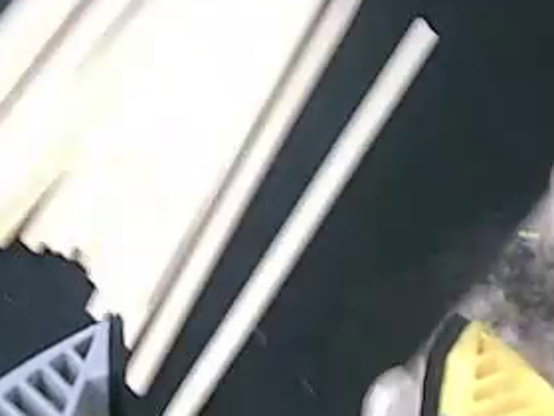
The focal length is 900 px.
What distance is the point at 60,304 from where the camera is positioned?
0.30m

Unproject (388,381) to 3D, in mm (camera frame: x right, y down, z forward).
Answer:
(36, 56, 301)

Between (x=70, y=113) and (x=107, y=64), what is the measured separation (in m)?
0.03

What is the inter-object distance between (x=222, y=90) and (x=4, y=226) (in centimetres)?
9.7

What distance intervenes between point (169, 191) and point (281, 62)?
71 mm

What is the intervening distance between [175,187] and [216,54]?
0.06 meters

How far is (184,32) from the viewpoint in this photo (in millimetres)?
350

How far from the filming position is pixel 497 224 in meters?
0.34

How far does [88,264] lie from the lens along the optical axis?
30.8 centimetres

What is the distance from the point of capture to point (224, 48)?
34.9cm

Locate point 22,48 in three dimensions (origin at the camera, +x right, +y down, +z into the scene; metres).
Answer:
(-0.098, -0.062, 0.339)

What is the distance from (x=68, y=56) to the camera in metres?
0.34

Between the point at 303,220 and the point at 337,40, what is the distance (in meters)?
0.08

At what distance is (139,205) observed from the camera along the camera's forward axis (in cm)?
31.8

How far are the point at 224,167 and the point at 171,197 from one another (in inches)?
0.91

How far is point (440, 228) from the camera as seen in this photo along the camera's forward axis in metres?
0.33

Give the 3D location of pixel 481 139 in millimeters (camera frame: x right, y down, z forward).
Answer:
(76, -26, 350)

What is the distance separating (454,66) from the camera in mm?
362
